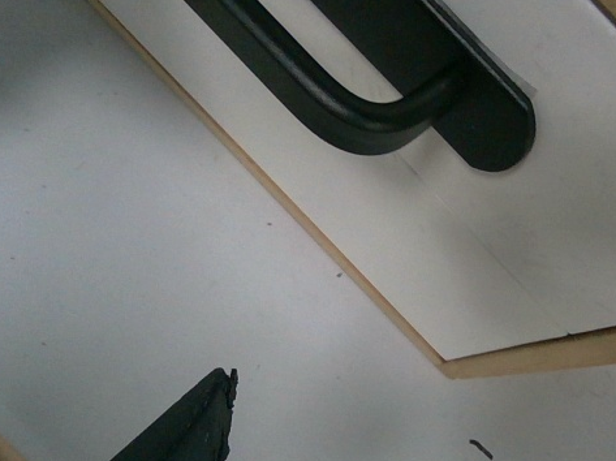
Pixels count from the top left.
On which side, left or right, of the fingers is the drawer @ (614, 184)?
Relative to the gripper, the drawer @ (614, 184) is on the right.
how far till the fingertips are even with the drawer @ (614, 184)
Looking down the gripper's axis, the fingertips are behind the drawer @ (614, 184) by 2.4 centimeters.
